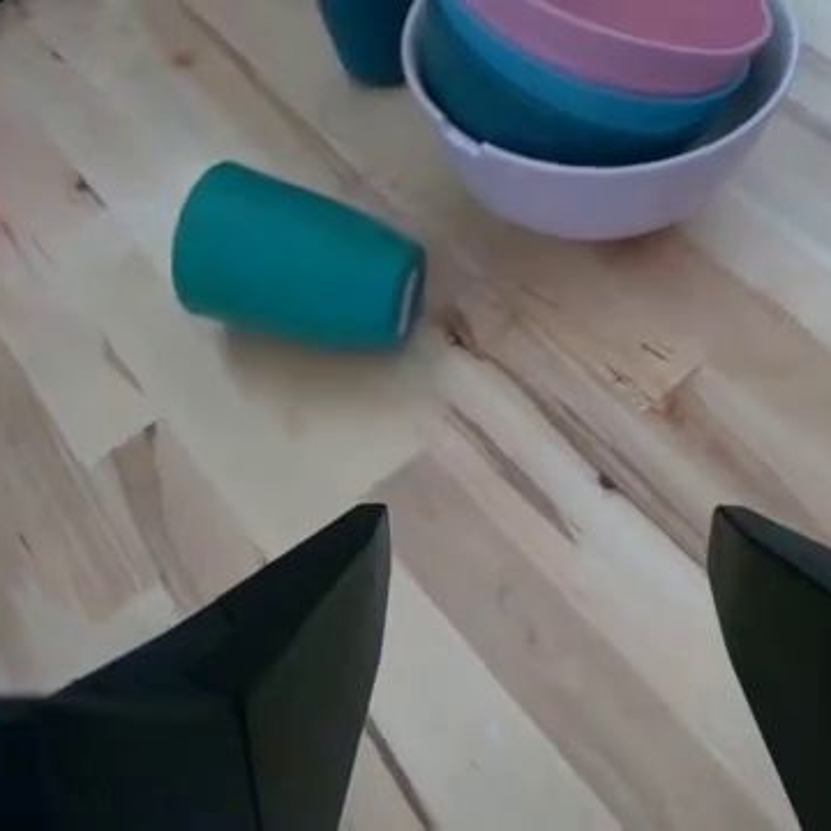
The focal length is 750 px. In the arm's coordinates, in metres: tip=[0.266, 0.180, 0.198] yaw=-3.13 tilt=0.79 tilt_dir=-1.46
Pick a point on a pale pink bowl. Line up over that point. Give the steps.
Pale pink bowl: at (580, 204)
Spot straight below the gripper: (565, 682)
Gap right in the picture ≈ 0.015 m
Gap up in the picture ≈ 0.194 m
Picture right, in the arm's axes = (cos(yaw), sin(yaw)) = (cos(-3.13), sin(-3.13)) = (-1.000, -0.012)
Picture up, in the arm's axes = (-sin(yaw), cos(yaw)) = (0.012, -1.000)
Move = gap right × picture right + gap up × picture up = 0.015 × (-1.000, -0.012) + 0.194 × (0.012, -1.000) = (-0.013, -0.194) m
Target = tip + move = (0.266, 0.180) + (-0.013, -0.194) = (0.253, -0.014) m
Length of the move = √((-0.013)² + (-0.194)²) = 0.194 m
Already lined up (within 0.02 m)? 0.194 ≥ 0.02, so no
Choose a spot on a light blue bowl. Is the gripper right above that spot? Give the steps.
Light blue bowl: at (615, 107)
Spot straight below the gripper: (565, 682)
Gap right in the picture ≈ 0.029 m
Gap up in the picture ≈ 0.214 m
Picture right, in the arm's axes = (cos(yaw), sin(yaw)) = (cos(-3.13), sin(-3.13)) = (-1.000, -0.012)
Picture up, in the arm's axes = (-sin(yaw), cos(yaw)) = (0.012, -1.000)
Move = gap right × picture right + gap up × picture up = 0.029 × (-1.000, -0.012) + 0.214 × (0.012, -1.000) = (-0.026, -0.214) m
Target = tip + move = (0.266, 0.180) + (-0.026, -0.214) = (0.240, -0.034) m
Length of the move = √((-0.026)² + (-0.214)²) = 0.216 m
Lined up (within 0.02 m)? 0.216 ≥ 0.02, so no
